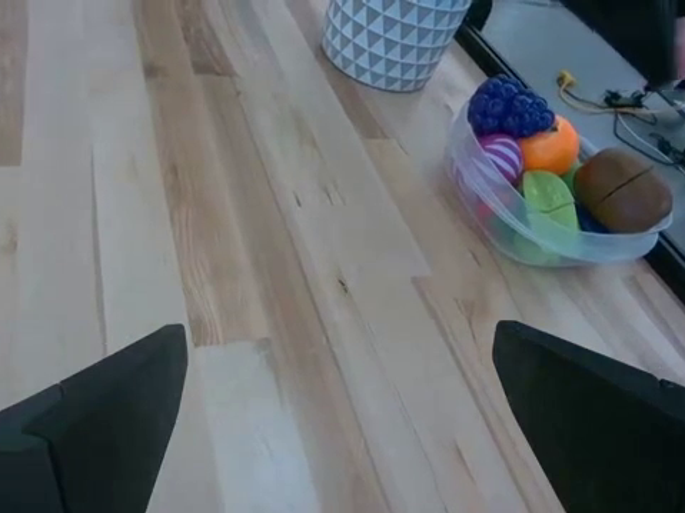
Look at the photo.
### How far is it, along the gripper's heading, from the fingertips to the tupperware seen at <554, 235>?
215mm

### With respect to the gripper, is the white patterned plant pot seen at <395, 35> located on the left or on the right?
right

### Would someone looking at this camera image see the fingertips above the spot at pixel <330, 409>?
yes

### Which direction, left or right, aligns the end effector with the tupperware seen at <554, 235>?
right

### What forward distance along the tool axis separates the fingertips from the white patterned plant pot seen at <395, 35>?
375mm

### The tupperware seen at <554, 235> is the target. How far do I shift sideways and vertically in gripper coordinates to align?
right: 168mm, down: 41mm

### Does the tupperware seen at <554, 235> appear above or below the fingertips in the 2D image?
above

